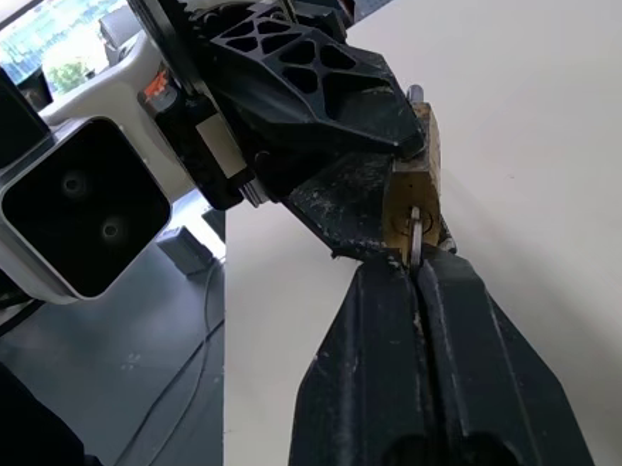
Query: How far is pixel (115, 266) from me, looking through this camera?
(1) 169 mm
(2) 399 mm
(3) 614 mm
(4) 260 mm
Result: (1) 169 mm
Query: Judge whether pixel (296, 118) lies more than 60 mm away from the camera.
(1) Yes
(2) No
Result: (1) Yes
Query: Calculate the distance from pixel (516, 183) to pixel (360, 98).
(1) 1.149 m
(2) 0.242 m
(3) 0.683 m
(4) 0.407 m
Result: (2) 0.242 m
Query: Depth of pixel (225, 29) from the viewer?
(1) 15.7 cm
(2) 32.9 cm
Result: (1) 15.7 cm
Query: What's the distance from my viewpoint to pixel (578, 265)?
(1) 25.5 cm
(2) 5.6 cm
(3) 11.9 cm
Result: (1) 25.5 cm
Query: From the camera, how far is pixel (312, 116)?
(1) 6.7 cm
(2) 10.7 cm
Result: (2) 10.7 cm
